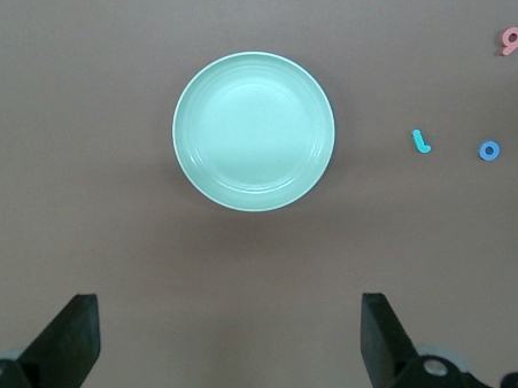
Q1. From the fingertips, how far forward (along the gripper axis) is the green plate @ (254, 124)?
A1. 40.4 cm.

